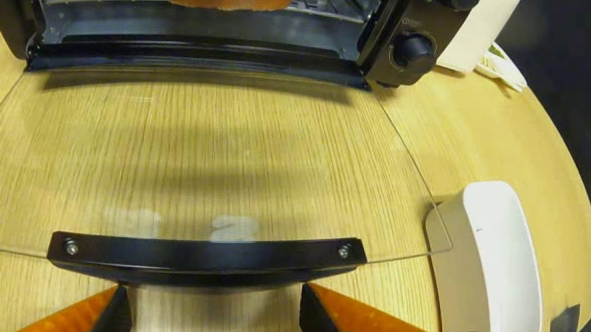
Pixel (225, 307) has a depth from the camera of 6.0 inches.
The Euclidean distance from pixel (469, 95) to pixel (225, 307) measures 14.0 inches.
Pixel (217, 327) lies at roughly 5.8 inches from the camera.
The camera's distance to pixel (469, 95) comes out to 13.5 inches.
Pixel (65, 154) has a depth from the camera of 6.7 inches.
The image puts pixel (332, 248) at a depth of 5.4 inches.
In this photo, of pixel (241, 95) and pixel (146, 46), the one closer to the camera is pixel (146, 46).
